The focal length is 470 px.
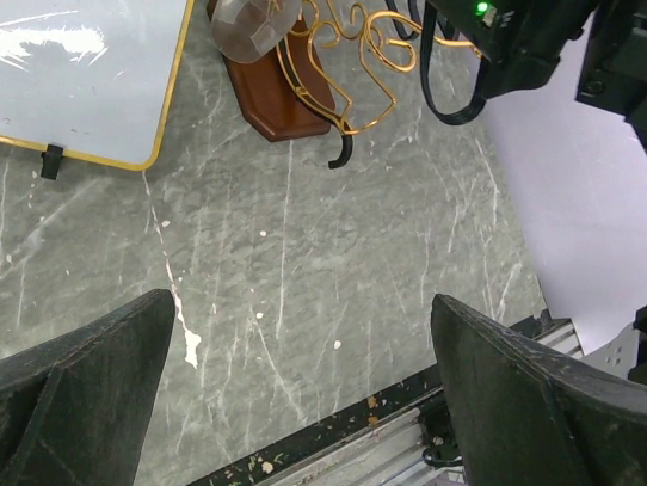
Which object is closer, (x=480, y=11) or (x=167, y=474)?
(x=480, y=11)

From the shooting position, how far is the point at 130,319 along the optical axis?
0.113 m

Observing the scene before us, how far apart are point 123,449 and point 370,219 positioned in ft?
1.778

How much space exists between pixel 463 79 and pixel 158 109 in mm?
570

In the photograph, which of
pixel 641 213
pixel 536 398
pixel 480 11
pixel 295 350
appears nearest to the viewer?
pixel 536 398

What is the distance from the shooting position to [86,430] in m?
0.089

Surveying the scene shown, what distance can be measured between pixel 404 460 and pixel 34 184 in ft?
1.687

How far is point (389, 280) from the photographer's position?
0.628 metres

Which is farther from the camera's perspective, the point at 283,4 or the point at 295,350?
the point at 295,350

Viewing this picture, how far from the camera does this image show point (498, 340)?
0.353ft

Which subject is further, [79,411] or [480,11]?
[480,11]

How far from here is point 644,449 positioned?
5.8cm

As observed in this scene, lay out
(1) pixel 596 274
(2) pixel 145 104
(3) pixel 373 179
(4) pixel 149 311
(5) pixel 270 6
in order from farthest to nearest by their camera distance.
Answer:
1. (1) pixel 596 274
2. (3) pixel 373 179
3. (2) pixel 145 104
4. (5) pixel 270 6
5. (4) pixel 149 311

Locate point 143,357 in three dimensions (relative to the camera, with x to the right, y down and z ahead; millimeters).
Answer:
(-46, 30, 119)

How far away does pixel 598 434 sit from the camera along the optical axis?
6.7cm

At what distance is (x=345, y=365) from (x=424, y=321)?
0.144m

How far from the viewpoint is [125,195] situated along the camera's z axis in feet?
1.533

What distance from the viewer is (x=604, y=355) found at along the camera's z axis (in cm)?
40.4

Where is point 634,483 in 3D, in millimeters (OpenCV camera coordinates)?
(39, 30, 59)

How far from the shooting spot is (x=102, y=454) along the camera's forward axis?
97mm

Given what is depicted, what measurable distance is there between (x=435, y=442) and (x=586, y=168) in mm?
486

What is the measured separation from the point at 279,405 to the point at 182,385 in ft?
0.365

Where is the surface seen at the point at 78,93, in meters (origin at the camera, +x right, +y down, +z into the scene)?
(-0.221, -0.135, 0.411)
